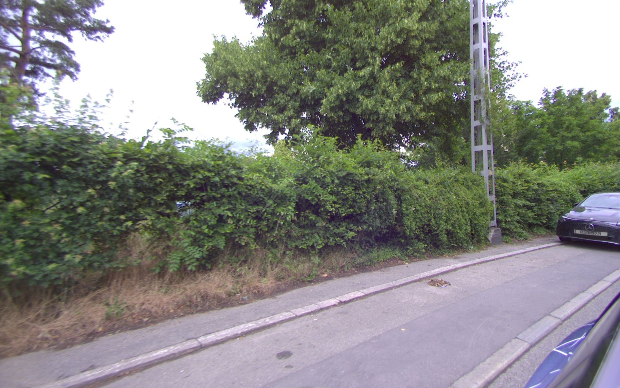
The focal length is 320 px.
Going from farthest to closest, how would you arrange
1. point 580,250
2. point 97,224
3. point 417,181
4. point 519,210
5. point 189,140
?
1. point 519,210
2. point 580,250
3. point 417,181
4. point 189,140
5. point 97,224

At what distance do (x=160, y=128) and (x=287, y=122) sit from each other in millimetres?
5987

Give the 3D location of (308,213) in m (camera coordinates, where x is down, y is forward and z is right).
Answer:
(0.38, 5.42, 0.04)

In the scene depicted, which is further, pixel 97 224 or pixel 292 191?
pixel 292 191

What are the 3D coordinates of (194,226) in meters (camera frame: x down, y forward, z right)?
(0.47, 4.34, -1.51)

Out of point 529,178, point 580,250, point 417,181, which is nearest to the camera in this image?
point 417,181

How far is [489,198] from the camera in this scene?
7.98 metres

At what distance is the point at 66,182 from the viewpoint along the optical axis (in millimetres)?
3227

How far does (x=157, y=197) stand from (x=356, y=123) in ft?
26.2

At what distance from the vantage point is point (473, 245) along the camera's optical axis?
779cm

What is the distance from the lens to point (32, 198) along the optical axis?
3482mm

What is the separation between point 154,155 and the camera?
149 inches

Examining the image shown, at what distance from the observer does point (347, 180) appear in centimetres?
553

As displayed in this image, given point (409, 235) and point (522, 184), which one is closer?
point (409, 235)

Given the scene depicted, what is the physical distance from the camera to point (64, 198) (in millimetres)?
3195

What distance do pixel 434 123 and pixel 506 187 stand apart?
2962 mm

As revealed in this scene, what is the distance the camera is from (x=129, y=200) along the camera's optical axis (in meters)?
3.58

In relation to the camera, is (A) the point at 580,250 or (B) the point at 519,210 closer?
(A) the point at 580,250

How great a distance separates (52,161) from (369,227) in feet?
15.5

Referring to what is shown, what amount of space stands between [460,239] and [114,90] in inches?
281

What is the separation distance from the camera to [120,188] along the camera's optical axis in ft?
11.4

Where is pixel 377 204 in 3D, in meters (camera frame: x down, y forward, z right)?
(0.25, 5.93, 1.32)

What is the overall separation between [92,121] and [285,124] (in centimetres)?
631
